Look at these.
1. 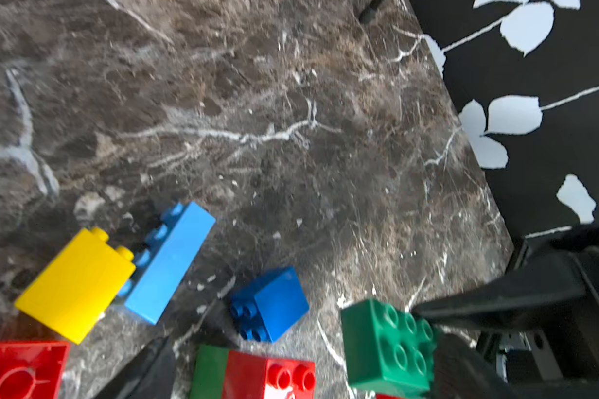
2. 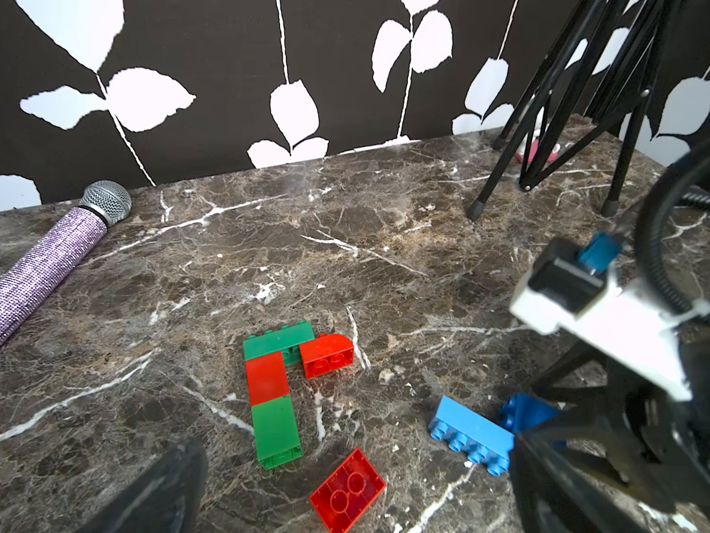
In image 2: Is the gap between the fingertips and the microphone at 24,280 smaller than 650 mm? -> yes
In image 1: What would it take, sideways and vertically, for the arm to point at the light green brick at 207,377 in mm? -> Adjust 54 mm left and 104 mm down.
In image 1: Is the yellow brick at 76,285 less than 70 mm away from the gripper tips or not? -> no
